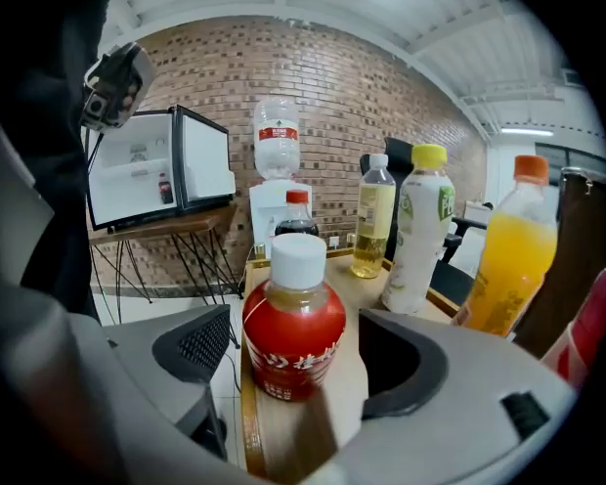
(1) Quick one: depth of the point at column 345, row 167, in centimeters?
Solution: 109
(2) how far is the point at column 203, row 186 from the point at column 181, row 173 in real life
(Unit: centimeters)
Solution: 12
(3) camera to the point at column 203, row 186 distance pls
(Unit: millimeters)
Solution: 590
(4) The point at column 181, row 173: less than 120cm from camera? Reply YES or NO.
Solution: YES
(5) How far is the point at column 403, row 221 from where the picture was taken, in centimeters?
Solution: 16
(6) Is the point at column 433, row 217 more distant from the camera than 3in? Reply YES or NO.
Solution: YES
